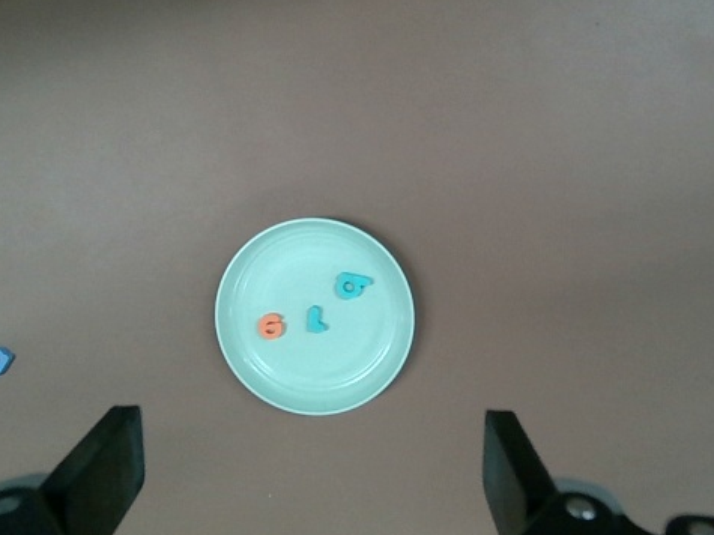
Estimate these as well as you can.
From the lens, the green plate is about 59.9 centimeters away.
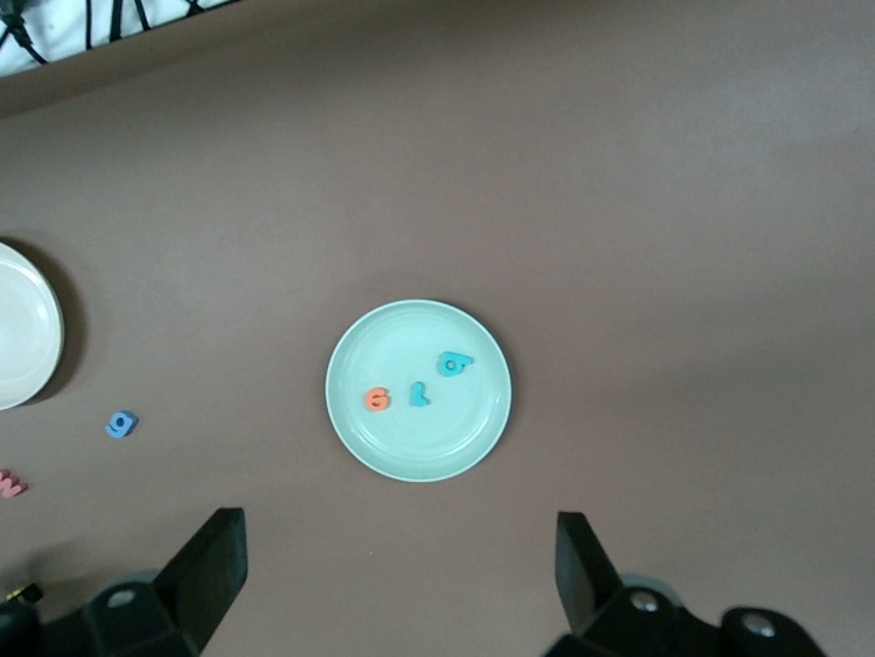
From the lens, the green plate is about 57.9 centimeters away.
